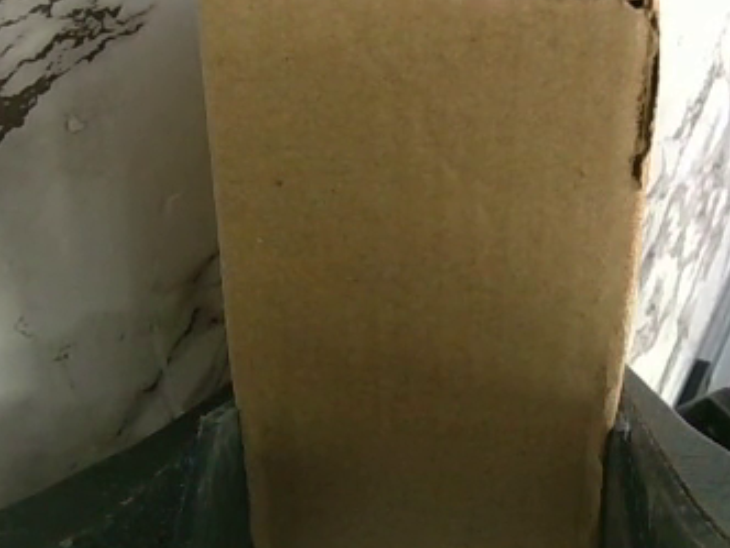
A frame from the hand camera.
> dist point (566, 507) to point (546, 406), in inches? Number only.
0.6
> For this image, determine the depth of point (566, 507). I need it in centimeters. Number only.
11.4
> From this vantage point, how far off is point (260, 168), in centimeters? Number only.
10.3
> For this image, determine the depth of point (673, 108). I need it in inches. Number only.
16.0
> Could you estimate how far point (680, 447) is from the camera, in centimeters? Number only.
9.7
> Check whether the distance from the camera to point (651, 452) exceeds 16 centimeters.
No
